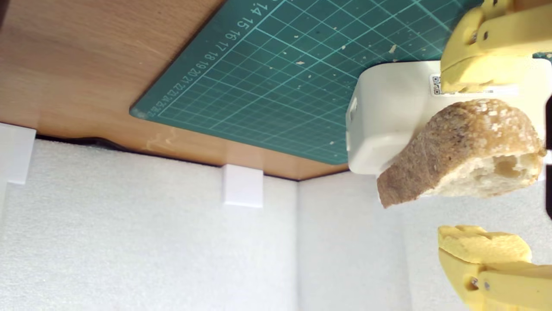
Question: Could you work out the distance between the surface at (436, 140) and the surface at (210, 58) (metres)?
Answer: Estimated: 0.161m.

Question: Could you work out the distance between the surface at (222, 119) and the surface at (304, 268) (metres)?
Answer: Estimated: 0.353m.

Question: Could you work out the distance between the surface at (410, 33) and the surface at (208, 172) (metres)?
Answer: Estimated: 0.380m.

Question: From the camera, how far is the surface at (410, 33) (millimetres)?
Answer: It's about 205mm away.

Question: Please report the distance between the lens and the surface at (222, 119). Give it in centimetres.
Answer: The surface at (222, 119) sits about 34.3cm away.

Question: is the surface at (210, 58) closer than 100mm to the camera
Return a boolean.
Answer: false

